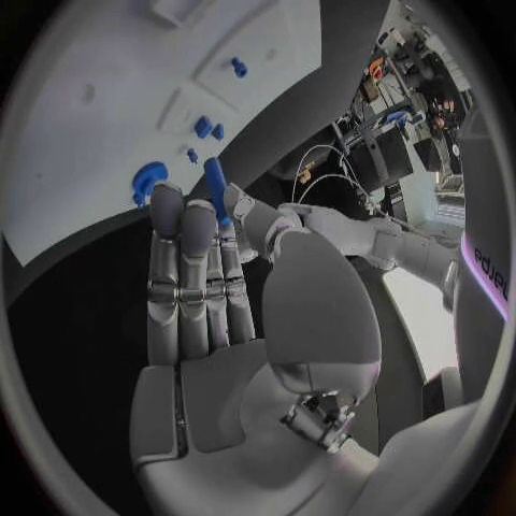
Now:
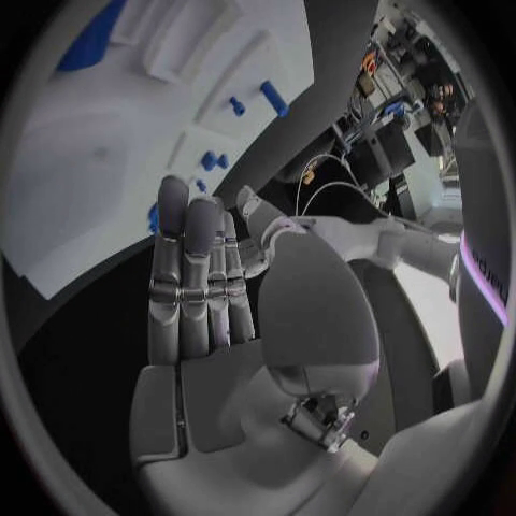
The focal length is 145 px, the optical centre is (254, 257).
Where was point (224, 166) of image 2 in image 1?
[219, 137]
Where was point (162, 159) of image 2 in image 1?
[152, 116]
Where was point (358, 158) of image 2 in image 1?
[356, 162]
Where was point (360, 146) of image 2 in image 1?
[359, 151]
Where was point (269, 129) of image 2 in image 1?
[270, 109]
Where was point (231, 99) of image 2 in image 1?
[233, 60]
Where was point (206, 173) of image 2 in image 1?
[199, 141]
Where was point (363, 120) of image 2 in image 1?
[364, 125]
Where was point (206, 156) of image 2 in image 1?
[201, 121]
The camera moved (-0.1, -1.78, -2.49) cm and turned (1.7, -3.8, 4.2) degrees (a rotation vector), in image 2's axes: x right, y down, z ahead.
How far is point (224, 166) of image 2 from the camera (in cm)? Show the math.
In image 1: (219, 137)
Lens distortion: too large to triangulate
Depth by eye ≈ 23.3 cm
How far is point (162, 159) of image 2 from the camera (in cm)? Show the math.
In image 1: (152, 116)
Lens distortion: too large to triangulate
Depth by eye ≈ 14.6 cm
